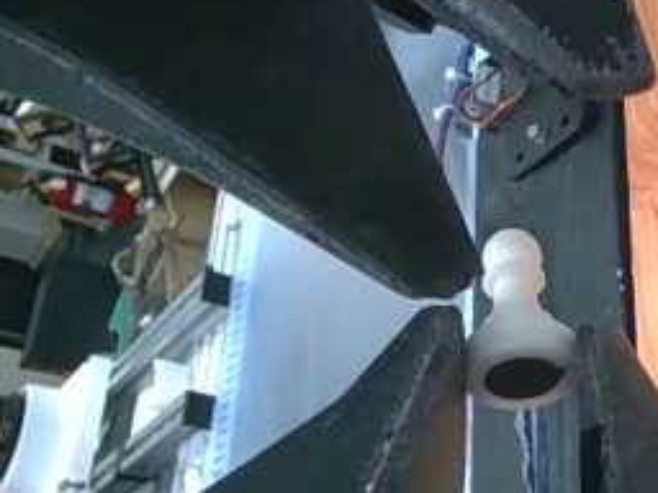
depth at the spot at (188,57) ... 17.3 cm
the spot at (404,145)/the spot at (415,430) farther from lens ... The spot at (404,145)
depth to the spot at (237,75) ... 17.4 cm
the spot at (335,448) depth value ... 9.7 cm
closer one (the spot at (589,127), the spot at (57,324)) ... The spot at (589,127)
point-to-point distance the spot at (57,324)–the spot at (404,145) ... 406.5 cm
